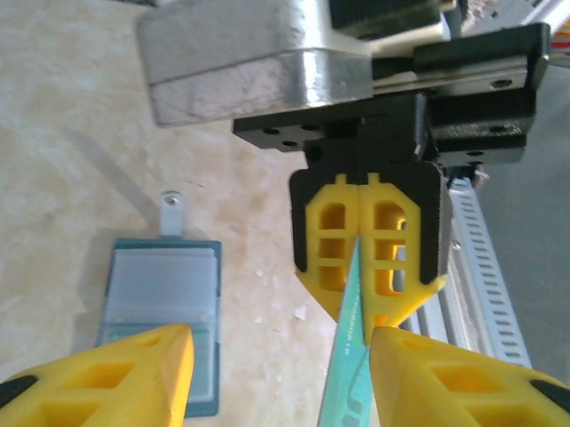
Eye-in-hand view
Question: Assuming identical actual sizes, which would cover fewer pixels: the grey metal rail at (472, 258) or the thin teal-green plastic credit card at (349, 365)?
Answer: The grey metal rail

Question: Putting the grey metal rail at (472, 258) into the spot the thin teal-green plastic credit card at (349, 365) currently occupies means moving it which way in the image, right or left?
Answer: Left

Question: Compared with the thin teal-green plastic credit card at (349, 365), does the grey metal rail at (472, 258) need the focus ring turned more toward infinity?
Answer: Yes

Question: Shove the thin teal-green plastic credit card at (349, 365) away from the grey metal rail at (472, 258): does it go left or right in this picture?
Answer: Left

